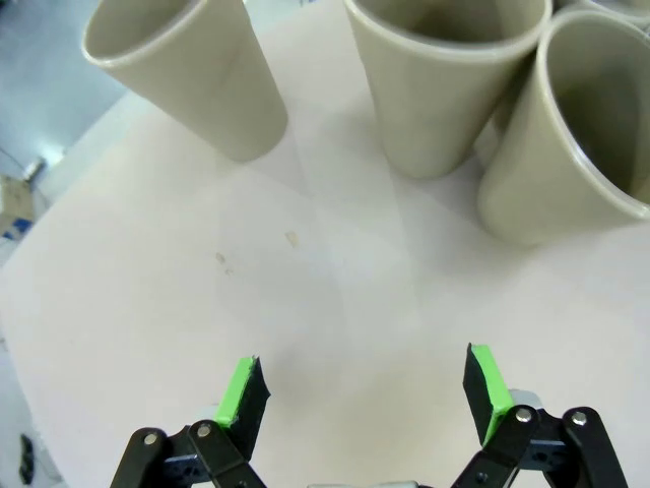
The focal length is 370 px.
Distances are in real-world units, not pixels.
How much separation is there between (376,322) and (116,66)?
22.8 centimetres

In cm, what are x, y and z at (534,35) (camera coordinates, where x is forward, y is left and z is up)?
(10.4, -7.7, 8.0)

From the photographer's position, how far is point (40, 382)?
0.985ft

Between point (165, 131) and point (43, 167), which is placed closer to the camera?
point (165, 131)

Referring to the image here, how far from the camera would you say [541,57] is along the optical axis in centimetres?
10.2

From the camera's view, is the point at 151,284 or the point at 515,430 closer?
the point at 515,430

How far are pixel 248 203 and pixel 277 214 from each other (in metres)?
0.026

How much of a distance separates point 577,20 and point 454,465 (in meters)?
0.290

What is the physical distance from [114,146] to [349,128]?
23.6cm

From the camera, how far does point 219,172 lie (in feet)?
0.966

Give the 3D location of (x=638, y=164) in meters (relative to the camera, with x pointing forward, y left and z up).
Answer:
(0.136, -0.161, 0.044)

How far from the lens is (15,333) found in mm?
315

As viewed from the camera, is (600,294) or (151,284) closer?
(600,294)

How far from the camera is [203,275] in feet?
0.934

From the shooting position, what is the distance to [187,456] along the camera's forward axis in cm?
8.6

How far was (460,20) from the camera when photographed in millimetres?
161

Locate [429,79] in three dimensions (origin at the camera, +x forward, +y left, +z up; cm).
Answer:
(12.6, -3.9, 6.5)

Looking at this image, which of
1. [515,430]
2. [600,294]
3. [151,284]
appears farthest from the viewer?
[151,284]

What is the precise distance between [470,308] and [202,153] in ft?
0.825

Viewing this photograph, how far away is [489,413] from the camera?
9.6 centimetres

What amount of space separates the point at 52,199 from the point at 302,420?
72.75 inches

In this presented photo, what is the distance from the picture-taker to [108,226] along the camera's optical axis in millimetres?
307

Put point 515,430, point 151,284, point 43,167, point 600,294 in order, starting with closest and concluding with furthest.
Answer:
point 515,430 → point 600,294 → point 151,284 → point 43,167
